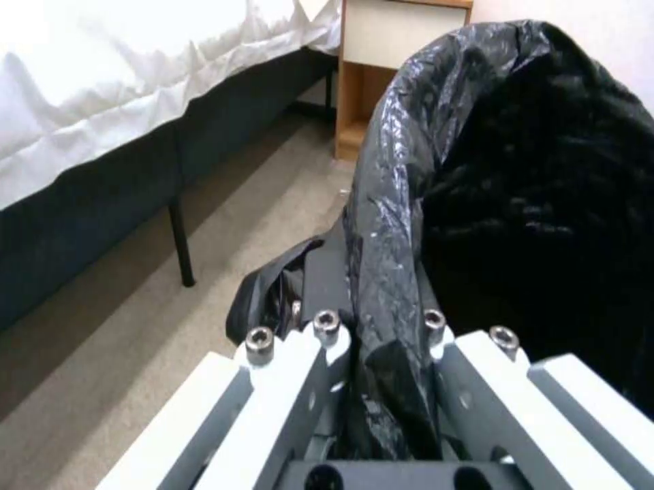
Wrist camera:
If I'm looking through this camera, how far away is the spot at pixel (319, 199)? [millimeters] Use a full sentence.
From where the picture was taken, the spot at pixel (319, 199) is about 1064 millimeters away.
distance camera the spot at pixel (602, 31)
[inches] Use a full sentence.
The distance from the camera to the spot at pixel (602, 31) is 43.7 inches.
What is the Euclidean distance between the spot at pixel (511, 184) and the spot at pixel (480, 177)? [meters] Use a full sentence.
Taking depth into account, the spot at pixel (511, 184) and the spot at pixel (480, 177) are 0.019 meters apart.
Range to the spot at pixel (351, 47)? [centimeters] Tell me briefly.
The spot at pixel (351, 47) sits 110.3 centimeters from the camera.
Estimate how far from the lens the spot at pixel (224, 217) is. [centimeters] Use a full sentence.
In this image, the depth of the spot at pixel (224, 217) is roughly 96.4 centimeters.
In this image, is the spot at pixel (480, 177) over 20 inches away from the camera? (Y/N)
N
